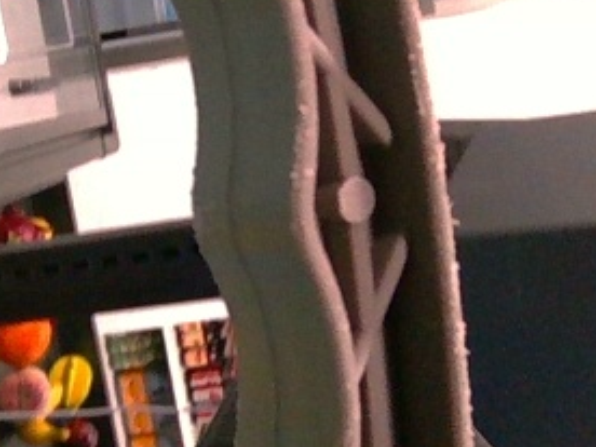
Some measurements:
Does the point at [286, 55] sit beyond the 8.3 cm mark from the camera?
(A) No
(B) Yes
A
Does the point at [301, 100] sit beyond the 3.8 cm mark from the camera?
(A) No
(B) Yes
B
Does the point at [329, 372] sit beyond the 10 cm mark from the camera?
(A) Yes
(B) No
B
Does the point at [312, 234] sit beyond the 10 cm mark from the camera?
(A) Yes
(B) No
B
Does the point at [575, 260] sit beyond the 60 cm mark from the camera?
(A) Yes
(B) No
B
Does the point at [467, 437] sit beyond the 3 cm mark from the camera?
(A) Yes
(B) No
A
